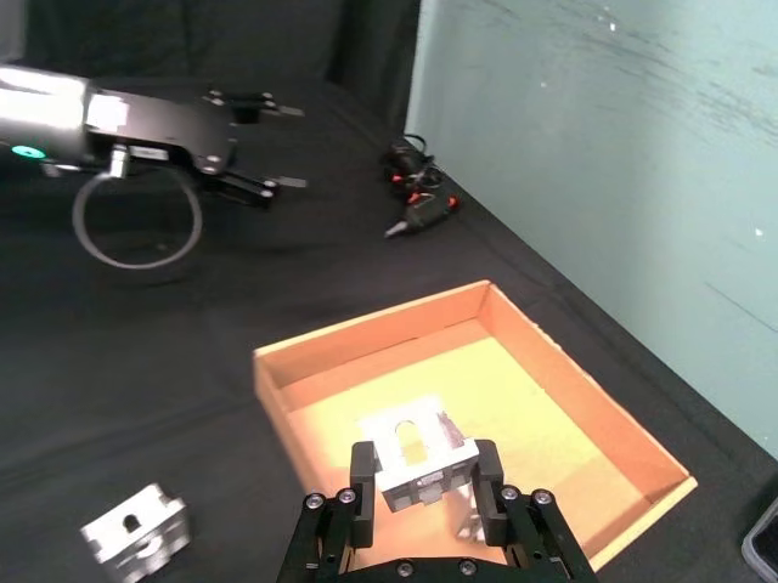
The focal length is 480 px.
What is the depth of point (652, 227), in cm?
68.8
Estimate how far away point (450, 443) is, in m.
0.15
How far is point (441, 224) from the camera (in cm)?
53.0
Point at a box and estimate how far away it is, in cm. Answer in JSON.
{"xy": [460, 345], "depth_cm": 39.4}
